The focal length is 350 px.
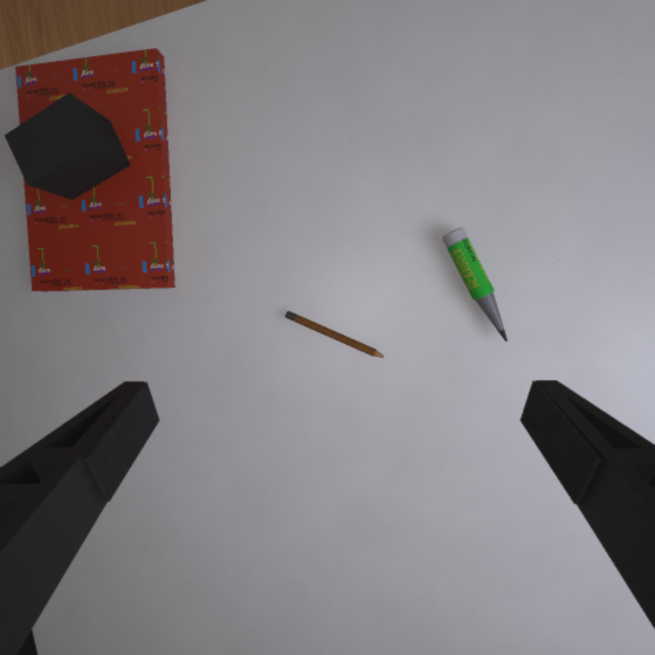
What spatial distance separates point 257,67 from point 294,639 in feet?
1.874

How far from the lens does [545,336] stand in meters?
0.313

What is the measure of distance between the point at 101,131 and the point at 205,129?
9.0cm

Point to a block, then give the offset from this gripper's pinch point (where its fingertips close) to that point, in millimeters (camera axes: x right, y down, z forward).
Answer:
(67, 149), offset (-225, -170, 217)

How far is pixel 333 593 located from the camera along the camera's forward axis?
35.7cm

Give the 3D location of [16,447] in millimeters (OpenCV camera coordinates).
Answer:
(-350, 135, 398)

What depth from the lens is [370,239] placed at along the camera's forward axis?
0.329 m

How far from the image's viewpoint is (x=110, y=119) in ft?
1.126

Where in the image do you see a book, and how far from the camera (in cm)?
(119, 208), 34.8 cm

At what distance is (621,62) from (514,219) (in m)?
0.148

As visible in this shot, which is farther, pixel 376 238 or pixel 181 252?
pixel 181 252

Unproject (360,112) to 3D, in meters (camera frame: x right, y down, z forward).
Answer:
(0.030, -0.196, 0.322)

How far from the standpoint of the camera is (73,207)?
1.165 feet

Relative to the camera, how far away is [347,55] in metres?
0.320

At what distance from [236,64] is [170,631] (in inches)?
23.25

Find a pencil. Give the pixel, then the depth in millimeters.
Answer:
(333, 335), 332 millimeters

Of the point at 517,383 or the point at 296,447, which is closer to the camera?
the point at 517,383

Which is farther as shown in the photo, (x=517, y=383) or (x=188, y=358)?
(x=188, y=358)

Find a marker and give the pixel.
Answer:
[474,276]

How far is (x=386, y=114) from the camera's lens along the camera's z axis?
12.56 inches

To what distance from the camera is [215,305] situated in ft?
1.161
